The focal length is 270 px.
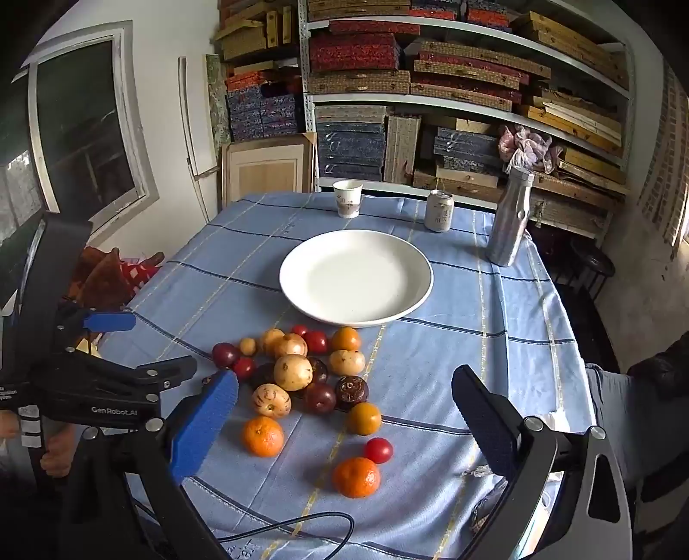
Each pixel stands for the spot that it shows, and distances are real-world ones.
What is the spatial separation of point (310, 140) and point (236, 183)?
55.7 cm

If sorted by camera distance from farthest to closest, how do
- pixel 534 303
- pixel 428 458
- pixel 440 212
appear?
pixel 440 212 → pixel 534 303 → pixel 428 458

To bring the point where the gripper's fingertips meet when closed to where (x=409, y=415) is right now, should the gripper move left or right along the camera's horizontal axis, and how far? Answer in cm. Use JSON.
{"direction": "right", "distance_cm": 7.4}

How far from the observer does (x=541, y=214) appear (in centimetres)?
109.6

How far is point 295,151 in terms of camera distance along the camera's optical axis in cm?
132.2

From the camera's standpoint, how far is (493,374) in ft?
1.037

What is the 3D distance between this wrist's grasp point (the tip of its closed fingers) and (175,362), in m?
0.116

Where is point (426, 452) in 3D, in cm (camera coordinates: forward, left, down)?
(25.0, -9.0, 17.8)

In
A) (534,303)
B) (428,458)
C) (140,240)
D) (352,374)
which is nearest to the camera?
(428,458)

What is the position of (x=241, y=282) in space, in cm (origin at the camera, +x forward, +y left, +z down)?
(47.7, 20.0, -2.2)

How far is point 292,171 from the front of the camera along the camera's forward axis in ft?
4.508

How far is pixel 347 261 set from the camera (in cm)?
50.1

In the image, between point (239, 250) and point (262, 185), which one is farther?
point (262, 185)

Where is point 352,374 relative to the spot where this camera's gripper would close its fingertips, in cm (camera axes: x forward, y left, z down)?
(18.5, -0.6, 6.2)

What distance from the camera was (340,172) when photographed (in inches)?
57.04

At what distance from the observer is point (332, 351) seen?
0.355 m

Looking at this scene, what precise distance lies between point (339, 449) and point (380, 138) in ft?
4.718

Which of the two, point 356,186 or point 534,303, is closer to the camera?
point 534,303

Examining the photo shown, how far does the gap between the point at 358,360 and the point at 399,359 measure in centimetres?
6.9

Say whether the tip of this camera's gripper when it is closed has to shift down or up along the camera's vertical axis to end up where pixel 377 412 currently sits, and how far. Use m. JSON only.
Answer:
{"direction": "down", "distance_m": 0.092}

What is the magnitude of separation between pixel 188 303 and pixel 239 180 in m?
1.316

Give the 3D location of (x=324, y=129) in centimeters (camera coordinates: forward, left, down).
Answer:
(129.2, 12.2, -92.9)

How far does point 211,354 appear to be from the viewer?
0.357 metres

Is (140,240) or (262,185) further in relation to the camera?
(262,185)

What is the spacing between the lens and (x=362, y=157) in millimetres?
1356

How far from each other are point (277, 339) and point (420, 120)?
4.472 ft

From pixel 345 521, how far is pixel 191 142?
1.783m
